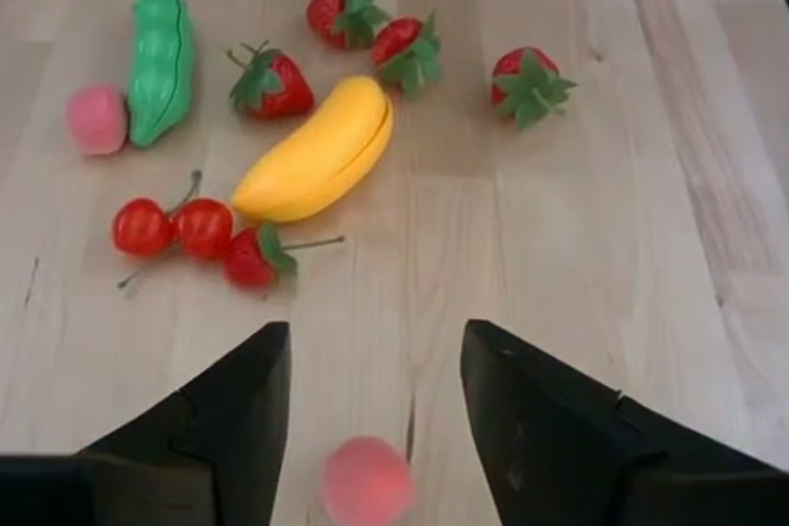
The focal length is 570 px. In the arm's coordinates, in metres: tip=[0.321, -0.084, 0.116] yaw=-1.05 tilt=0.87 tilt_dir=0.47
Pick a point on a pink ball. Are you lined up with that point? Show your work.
Pink ball: at (367, 483)
Going straight down, the gripper lands at: (322, 458)
Gap right in the image ≈ 0.013 m
Gap up in the image ≈ -0.011 m
Image right, in the arm's axes = (cos(yaw), sin(yaw)) = (cos(-1.05), sin(-1.05)) = (0.498, -0.867)
Image up, in the arm's axes = (-sin(yaw), cos(yaw)) = (0.867, 0.498)
Move = gap right × image right + gap up × image up = 0.013 × (0.498, -0.867) + (-0.011) × (0.867, 0.498) = (-0.003, -0.017) m
Goal = tip + move = (0.321, -0.084) + (-0.003, -0.017) = (0.318, -0.101) m
Length of the move = √((-0.003)² + (-0.017)²) = 0.017 m
Lined up (within 0.02 m)? 0.017 < 0.02, so yes
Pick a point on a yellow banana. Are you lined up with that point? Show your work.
Yellow banana: at (312, 167)
Going straight down, the gripper lands at: (322, 458)
Gap right in the image ≈ -0.004 m
Gap up in the image ≈ 0.111 m
Image right, in the arm's axes = (cos(yaw), sin(yaw)) = (cos(-1.05), sin(-1.05)) = (0.498, -0.867)
Image up, in the arm's axes = (-sin(yaw), cos(yaw)) = (0.867, 0.498)
Move = gap right × image right + gap up × image up = -0.004 × (0.498, -0.867) + 0.111 × (0.867, 0.498) = (0.094, 0.059) m
Goal = tip + move = (0.321, -0.084) + (0.094, 0.059) = (0.415, -0.025) m
Length of the move = √(0.094² + 0.059²) = 0.111 m
Lined up (within 0.02 m)? 0.111 ≥ 0.02, so no
